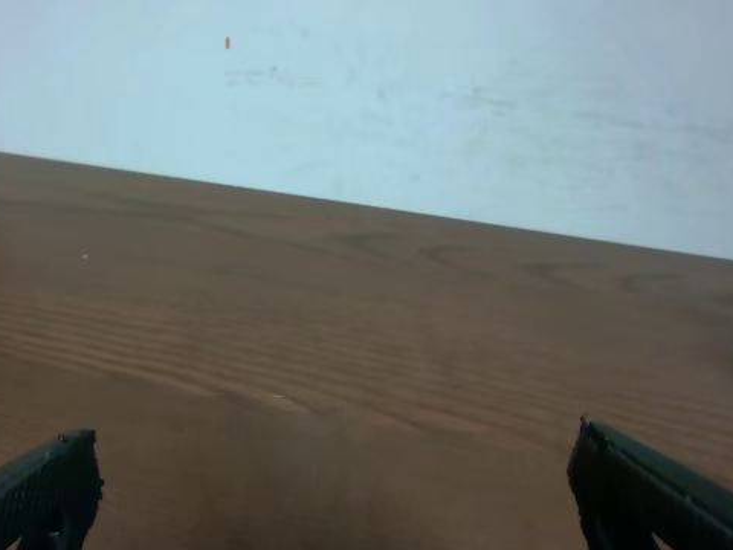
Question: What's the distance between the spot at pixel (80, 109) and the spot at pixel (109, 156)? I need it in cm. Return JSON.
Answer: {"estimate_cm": 6.3}

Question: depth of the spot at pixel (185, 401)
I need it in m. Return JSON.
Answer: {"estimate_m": 0.311}

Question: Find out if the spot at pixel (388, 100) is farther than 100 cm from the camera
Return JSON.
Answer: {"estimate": false}

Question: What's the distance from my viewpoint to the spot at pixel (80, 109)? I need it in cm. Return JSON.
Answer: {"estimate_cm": 57.6}

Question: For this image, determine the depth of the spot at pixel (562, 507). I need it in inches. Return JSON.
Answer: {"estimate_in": 11.4}

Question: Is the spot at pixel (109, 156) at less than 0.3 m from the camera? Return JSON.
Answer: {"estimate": false}

